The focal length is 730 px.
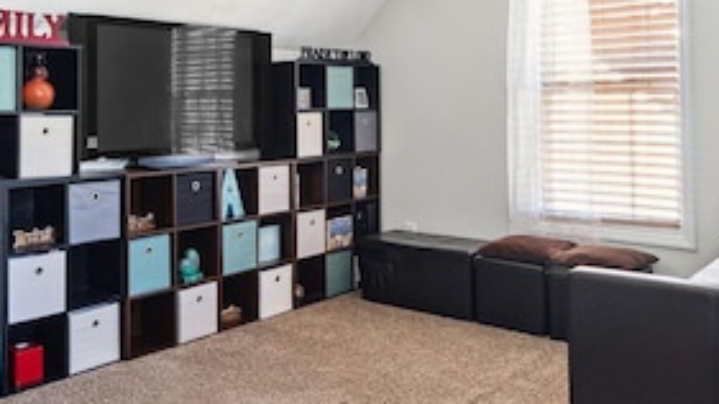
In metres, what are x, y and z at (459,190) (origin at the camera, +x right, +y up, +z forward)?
(0.67, 0.10, 5.33)

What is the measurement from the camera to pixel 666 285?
214 centimetres

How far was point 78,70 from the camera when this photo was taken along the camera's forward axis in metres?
3.50

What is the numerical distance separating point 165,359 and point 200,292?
460 mm

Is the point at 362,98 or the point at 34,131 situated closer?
the point at 34,131

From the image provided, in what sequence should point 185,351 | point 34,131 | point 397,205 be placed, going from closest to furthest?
point 34,131 < point 185,351 < point 397,205

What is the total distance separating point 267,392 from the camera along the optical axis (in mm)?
3474

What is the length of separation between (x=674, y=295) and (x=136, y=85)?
9.80ft

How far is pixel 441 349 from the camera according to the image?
13.7 ft

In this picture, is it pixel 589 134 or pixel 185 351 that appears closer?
pixel 185 351

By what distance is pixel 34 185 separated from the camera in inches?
133

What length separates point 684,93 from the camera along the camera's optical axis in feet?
14.6

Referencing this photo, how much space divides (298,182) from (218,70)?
3.10 ft

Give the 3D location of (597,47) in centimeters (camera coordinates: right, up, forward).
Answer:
(144, 97, 465)

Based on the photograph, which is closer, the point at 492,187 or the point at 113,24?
the point at 113,24

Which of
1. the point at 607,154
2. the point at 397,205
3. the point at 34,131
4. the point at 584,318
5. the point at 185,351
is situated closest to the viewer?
the point at 584,318

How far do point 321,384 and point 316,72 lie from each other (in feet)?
7.73

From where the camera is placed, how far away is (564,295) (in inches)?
172

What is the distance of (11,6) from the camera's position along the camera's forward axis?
135 inches

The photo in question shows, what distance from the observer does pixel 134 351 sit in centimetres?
392

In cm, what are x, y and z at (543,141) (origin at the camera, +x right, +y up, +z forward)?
(116, 41, 492)

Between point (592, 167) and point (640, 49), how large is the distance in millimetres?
767

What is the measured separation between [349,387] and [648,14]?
9.27ft
